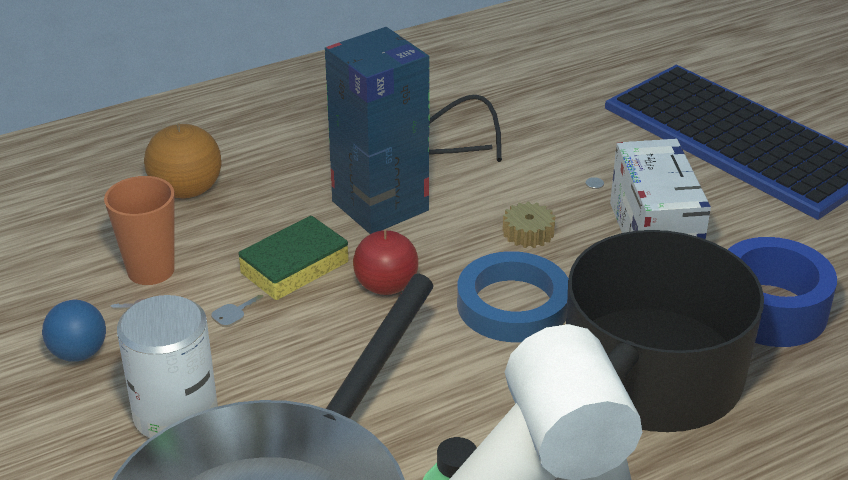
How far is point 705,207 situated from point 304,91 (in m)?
0.550

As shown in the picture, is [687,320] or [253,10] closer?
[687,320]

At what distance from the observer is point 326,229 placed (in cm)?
134.2

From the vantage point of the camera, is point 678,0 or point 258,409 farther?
point 678,0

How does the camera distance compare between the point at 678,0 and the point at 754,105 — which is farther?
the point at 678,0

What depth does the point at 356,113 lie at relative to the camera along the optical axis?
130.9 cm

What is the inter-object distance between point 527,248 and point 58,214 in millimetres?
498

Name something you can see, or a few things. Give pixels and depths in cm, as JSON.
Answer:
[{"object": "box", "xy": [657, 189], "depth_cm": 131.0}, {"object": "keyboard", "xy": [740, 138], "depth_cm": 150.4}]

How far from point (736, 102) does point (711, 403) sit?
0.528 meters

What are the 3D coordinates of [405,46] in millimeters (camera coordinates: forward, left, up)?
(1314, 18, 192)

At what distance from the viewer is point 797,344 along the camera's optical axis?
1243 millimetres

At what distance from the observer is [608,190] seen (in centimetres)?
144.6

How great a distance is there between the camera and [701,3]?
1.798 m

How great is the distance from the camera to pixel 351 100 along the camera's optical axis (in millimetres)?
1307

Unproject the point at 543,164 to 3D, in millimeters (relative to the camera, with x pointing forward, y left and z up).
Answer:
(1486, -134, 85)

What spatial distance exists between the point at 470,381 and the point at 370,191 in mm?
247

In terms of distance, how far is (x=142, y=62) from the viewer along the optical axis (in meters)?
2.890

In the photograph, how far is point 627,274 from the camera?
1.253 m
